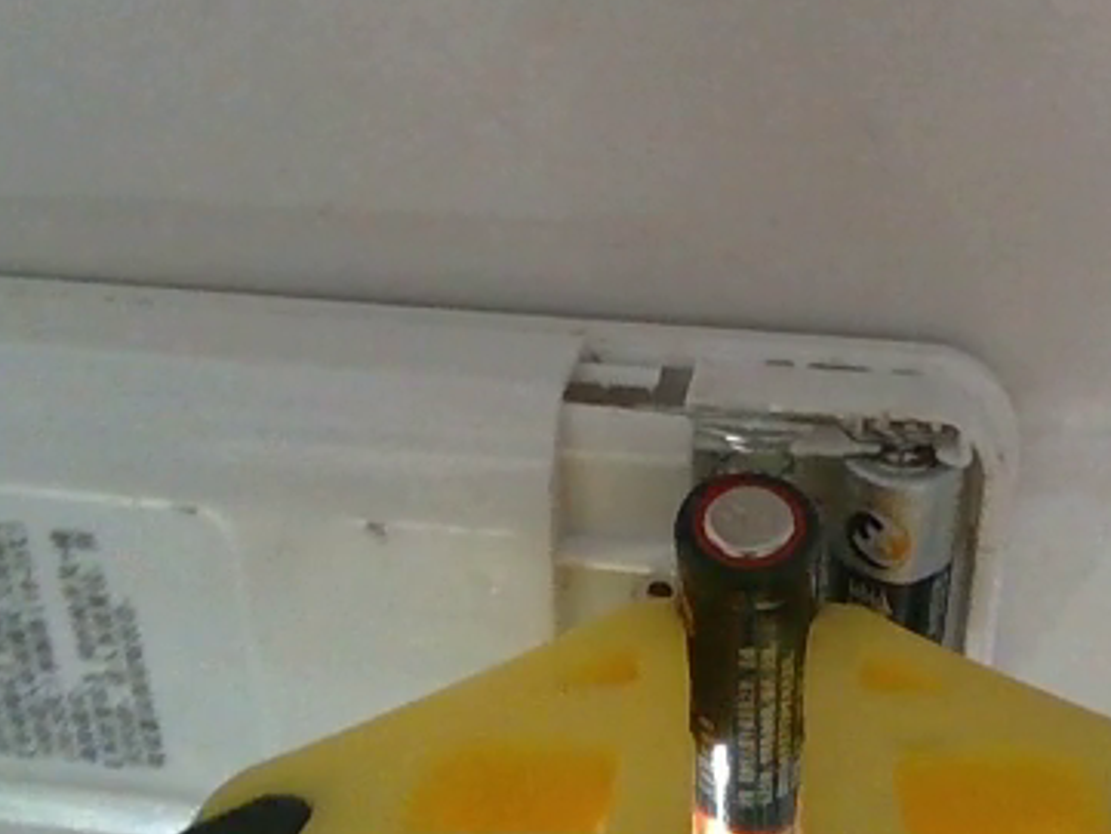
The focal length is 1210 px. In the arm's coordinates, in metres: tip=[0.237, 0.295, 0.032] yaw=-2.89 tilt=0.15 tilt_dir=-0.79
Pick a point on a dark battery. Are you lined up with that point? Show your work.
Dark battery: pixel (752, 657)
Spot straight below the gripper: (756, 672)
Gap right in the image ≈ 0.000 m
Gap up in the image ≈ 0.008 m
Image right, in the arm's axes = (cos(yaw), sin(yaw)) = (cos(-2.89), sin(-2.89)) = (-0.969, -0.249)
Image up, in the arm's axes = (-sin(yaw), cos(yaw)) = (0.249, -0.969)
Move = gap right × image right + gap up × image up = 0.000 × (-0.969, -0.249) + 0.008 × (0.249, -0.969) = (0.002, -0.008) m
Target = tip + move = (0.237, 0.295) + (0.002, -0.008) = (0.239, 0.287) m
Distance to move = √(0.002² + (-0.008)²) = 0.008 m
Lined up (within 0.02 m)? 0.008 < 0.02, so yes
